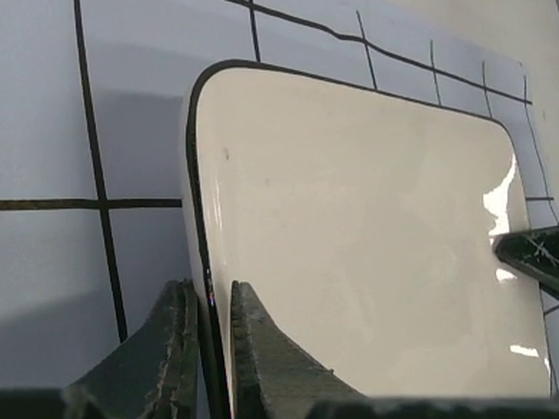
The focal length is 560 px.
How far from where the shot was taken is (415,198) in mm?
261

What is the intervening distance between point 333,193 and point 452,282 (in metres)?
0.099

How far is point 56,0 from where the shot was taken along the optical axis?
160 mm

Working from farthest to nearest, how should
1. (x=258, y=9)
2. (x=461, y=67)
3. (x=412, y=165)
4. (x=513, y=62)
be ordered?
(x=513, y=62), (x=461, y=67), (x=412, y=165), (x=258, y=9)

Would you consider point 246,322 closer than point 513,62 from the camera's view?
Yes

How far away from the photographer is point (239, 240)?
16.9 centimetres

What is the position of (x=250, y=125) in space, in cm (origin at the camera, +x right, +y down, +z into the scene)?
(-0.9, -2.7, 17.9)

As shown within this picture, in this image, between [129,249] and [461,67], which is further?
[461,67]

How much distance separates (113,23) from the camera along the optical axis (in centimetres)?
17.4

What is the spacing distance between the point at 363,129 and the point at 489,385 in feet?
0.477

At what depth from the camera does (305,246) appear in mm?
195

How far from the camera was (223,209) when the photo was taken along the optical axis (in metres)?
0.165

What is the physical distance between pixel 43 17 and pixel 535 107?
1.469 ft

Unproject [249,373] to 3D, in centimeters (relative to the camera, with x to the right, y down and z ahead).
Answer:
(-0.5, 2.6, 8.9)

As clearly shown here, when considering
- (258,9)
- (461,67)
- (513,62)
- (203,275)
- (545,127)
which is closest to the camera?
(203,275)

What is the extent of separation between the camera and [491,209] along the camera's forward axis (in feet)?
1.046

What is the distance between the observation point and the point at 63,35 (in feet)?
0.523

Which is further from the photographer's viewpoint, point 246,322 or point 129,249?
point 129,249

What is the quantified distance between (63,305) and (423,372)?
16.3 cm

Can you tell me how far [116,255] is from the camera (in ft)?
0.514

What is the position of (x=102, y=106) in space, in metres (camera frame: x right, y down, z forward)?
(-0.053, -0.031, 0.164)

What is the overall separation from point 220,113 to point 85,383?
0.105m

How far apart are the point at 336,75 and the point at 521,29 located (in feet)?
1.086
